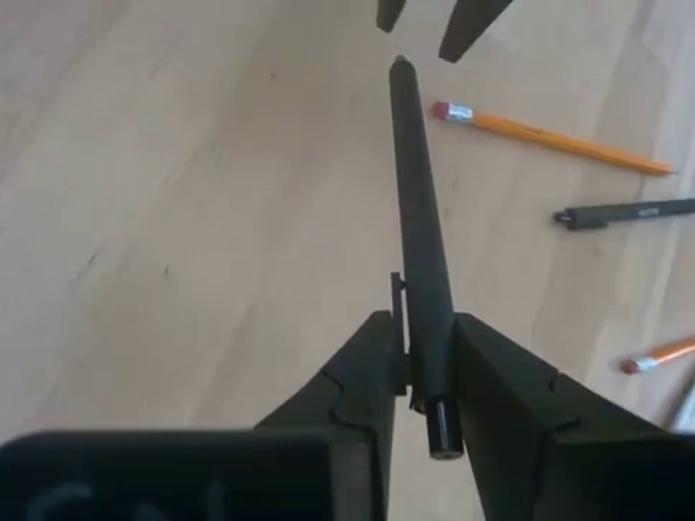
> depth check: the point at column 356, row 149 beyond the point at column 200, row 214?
yes
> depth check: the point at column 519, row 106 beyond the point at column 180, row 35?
yes
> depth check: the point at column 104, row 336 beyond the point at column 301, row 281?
no
